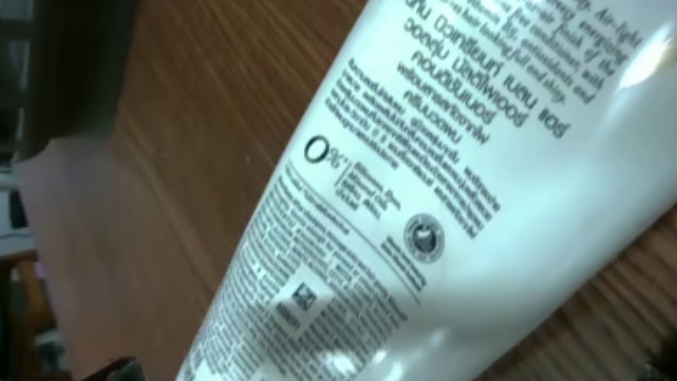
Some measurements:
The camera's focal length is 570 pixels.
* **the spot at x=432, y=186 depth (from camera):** 4 inches
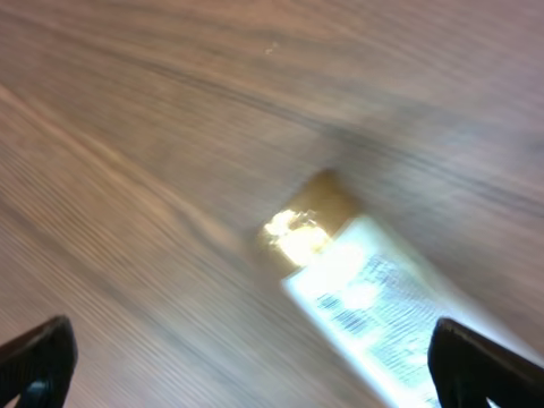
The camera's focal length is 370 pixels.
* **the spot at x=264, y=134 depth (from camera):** 8 inches
